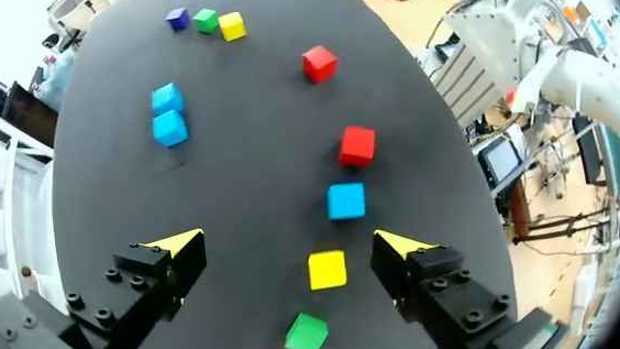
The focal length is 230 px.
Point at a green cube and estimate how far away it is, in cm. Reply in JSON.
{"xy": [307, 334], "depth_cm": 16.1}
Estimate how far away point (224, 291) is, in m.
0.207
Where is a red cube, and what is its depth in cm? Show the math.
Location: (319, 61)
Edge pixels: (310, 49), (329, 78)
Apparent size = sqrt((329 - 310)^2 + (78 - 49)^2) = 35 px
True size: about 4.3 cm
Distance from the camera = focal length * true size / apparent size = 230 * 4.3 / 35 = 28.3 cm
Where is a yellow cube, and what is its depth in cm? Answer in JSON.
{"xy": [327, 265], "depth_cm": 18.4}
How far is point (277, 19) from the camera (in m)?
0.338
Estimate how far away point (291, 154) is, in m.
0.255
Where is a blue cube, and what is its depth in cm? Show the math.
Location: (346, 198)
Edge pixels: (345, 184), (347, 218)
Apparent size = sqrt((347 - 345)^2 + (218 - 184)^2) = 34 px
True size: about 3.1 cm
Distance from the camera = focal length * true size / apparent size = 230 * 3.1 / 34 = 21.0 cm
